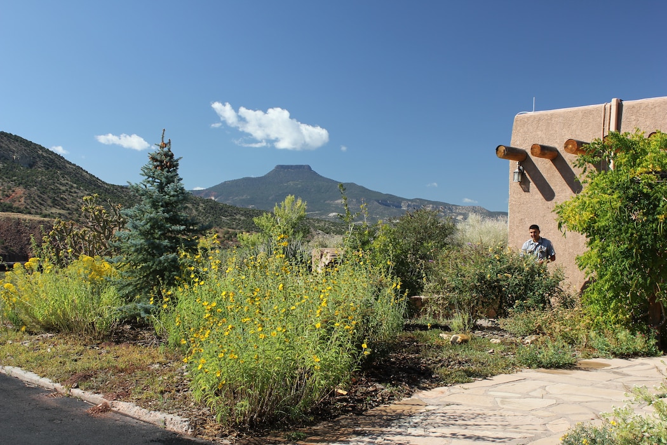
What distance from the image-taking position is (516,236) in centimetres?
1000

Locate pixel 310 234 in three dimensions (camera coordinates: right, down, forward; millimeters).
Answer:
(-966, 516, 20203)

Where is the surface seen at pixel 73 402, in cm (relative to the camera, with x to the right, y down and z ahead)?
(-247, 171, 459)

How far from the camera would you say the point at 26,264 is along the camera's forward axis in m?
8.31

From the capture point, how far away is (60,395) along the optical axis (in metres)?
4.78

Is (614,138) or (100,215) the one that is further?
(100,215)

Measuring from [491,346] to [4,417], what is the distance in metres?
5.36

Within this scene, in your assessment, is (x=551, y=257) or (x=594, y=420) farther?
(x=551, y=257)

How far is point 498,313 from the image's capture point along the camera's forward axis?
25.7ft

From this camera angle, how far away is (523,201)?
9898mm

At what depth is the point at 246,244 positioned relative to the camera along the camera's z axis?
14086mm

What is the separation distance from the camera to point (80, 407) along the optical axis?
14.7ft

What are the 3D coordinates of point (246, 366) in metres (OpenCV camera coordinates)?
(-0.66, 1.10, 3.71)

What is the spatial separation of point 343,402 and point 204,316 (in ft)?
4.89

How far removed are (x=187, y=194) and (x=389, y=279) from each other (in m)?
3.56

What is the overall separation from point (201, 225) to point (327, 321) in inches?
153

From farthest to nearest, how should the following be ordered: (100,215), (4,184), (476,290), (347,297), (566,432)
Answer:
(4,184)
(100,215)
(476,290)
(347,297)
(566,432)

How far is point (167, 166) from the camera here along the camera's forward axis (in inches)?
314

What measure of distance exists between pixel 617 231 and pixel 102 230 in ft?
33.4

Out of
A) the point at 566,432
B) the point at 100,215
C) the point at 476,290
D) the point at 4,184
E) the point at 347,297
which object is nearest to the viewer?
the point at 566,432

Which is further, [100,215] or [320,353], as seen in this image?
[100,215]

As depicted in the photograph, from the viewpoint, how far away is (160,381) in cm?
495

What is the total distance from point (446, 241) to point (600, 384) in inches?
409
